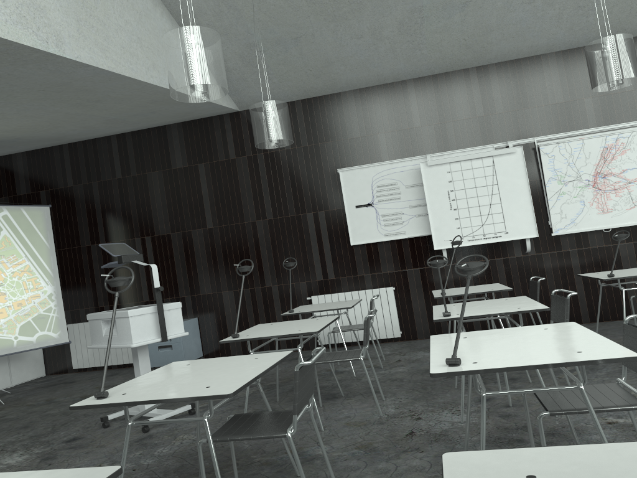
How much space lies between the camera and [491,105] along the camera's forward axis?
676cm

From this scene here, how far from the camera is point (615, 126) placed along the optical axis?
6463mm

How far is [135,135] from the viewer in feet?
25.2

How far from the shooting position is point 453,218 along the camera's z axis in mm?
6569

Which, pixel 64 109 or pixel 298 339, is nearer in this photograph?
pixel 64 109

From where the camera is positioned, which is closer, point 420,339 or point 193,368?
point 193,368

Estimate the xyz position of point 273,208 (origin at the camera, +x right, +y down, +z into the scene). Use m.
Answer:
(-0.59, -0.40, 7.25)

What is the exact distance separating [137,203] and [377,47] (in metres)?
3.84

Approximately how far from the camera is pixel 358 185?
7.00 meters

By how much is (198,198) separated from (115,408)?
3157 millimetres

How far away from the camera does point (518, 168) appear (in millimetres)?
6442

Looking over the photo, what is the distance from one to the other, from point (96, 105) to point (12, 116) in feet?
2.64

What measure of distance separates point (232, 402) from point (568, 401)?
3.19m

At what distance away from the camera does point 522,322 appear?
3.49 metres

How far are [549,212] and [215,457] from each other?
544 cm

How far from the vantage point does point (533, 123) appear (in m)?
6.65

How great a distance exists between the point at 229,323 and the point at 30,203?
346 centimetres

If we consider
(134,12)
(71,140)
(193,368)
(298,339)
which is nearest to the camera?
(193,368)

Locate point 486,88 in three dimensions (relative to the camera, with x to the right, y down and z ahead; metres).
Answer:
(2.07, -1.86, 6.79)

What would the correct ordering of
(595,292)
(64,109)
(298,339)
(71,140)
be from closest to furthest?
(64,109) < (595,292) < (298,339) < (71,140)

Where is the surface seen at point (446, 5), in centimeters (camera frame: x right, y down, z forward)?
(136, -246, 584)

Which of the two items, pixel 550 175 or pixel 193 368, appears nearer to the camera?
pixel 193 368

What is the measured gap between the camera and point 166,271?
24.7 ft
